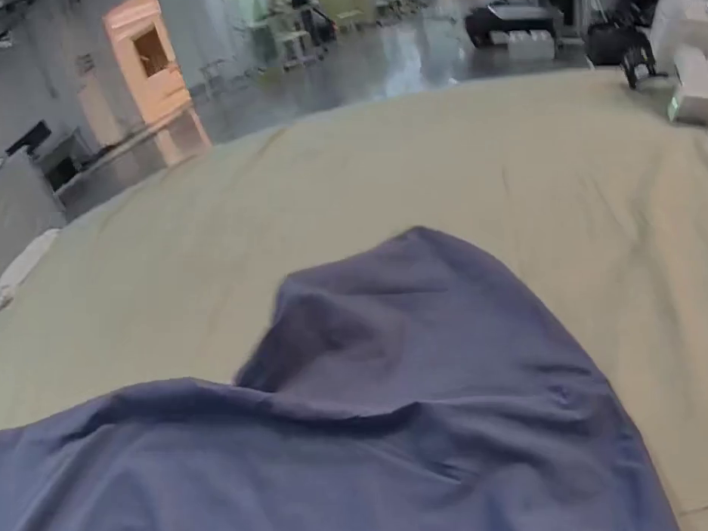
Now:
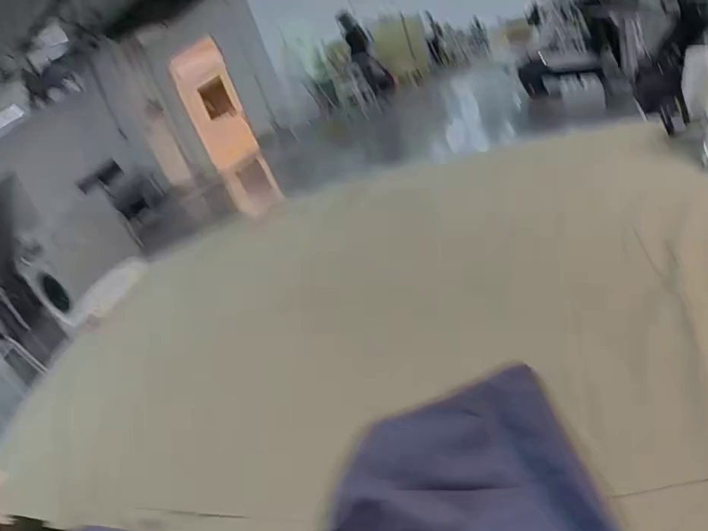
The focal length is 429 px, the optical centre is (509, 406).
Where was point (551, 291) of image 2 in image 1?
[500, 253]
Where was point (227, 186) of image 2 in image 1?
[156, 141]
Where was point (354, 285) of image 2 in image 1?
[265, 246]
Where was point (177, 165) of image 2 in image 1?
[106, 123]
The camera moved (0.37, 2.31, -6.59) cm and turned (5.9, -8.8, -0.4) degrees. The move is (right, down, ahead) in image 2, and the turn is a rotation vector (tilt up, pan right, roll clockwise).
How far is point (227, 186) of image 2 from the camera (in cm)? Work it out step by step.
In image 1: (156, 141)
Lens distortion: too large to triangulate
Depth ≈ 390.5 cm
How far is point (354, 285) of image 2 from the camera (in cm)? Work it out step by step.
In image 1: (265, 246)
Lens distortion: too large to triangulate
Depth ≈ 45.9 cm
